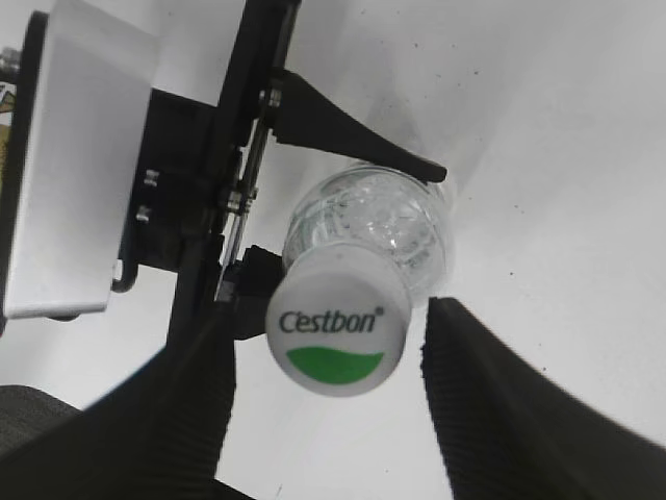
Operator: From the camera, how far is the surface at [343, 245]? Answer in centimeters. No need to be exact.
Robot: Approximately 12 cm.
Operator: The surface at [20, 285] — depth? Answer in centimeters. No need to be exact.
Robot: Approximately 11 cm.
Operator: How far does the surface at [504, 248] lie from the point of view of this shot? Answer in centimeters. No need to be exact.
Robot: It's 27 cm away.
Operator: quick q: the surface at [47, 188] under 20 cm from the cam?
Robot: Yes.
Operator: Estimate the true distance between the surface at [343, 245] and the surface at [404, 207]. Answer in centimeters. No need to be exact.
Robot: About 6 cm apart.
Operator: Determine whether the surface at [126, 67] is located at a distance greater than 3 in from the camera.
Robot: Yes.
